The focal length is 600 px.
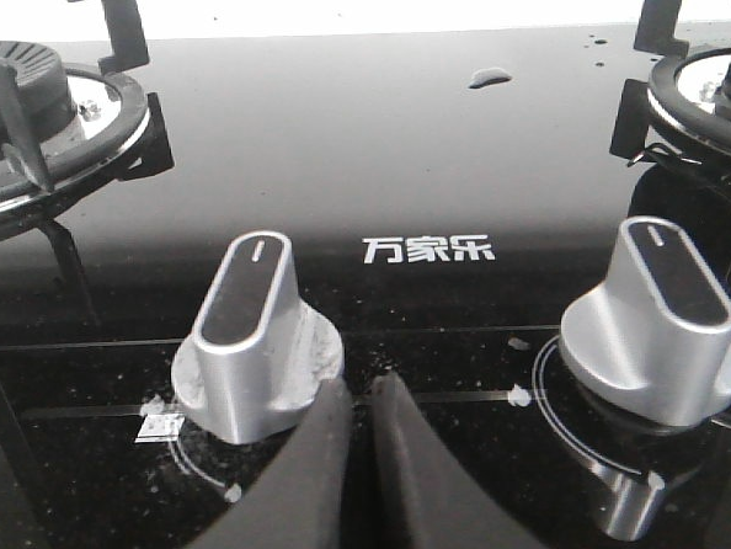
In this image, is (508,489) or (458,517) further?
(508,489)

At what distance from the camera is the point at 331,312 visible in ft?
0.637

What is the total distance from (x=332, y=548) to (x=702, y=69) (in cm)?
35.1

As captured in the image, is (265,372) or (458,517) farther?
(265,372)

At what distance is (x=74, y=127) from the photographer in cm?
29.5

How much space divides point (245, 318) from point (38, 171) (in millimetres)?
168

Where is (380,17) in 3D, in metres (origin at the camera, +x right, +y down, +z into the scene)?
(0.013, -0.221, 0.517)

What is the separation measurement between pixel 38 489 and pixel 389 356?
3.70 inches

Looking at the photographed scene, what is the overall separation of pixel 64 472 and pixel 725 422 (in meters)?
0.165

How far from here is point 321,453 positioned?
0.280 feet

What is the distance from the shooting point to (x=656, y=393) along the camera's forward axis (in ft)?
0.446

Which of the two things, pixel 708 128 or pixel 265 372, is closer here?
pixel 265 372

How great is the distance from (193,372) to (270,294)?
0.026m

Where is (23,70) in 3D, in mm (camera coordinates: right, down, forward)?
(-160, -96, 283)

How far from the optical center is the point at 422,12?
0.516 metres

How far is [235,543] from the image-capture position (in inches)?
2.55

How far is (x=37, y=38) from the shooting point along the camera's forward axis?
1.642 feet

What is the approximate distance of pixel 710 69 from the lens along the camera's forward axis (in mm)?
327

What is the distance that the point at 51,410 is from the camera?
0.167 meters

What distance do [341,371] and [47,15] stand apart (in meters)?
0.488

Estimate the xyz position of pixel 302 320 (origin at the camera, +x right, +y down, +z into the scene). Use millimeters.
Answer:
(-16, 12, 155)

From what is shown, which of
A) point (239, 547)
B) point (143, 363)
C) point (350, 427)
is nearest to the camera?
point (239, 547)

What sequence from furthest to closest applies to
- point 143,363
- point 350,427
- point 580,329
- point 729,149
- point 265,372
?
point 729,149 → point 143,363 → point 580,329 → point 265,372 → point 350,427
